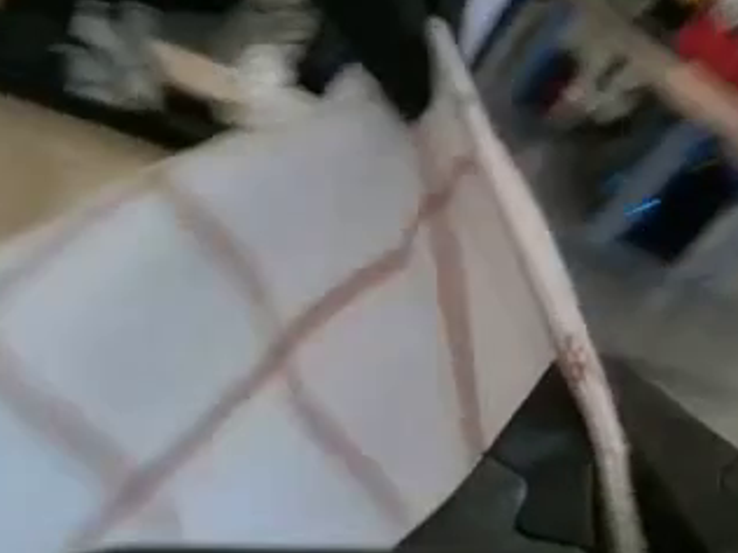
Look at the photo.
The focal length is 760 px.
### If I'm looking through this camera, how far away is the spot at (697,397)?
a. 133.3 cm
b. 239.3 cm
b

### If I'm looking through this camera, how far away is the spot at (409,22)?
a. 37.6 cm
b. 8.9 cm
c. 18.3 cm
c

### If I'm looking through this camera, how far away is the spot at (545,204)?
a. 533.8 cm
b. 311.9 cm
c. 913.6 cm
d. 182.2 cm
b

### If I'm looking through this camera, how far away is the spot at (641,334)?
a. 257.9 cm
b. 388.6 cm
a

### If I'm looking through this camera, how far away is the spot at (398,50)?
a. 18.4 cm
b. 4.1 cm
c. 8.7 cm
a

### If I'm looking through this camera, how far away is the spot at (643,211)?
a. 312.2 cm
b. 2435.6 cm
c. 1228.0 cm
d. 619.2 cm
a

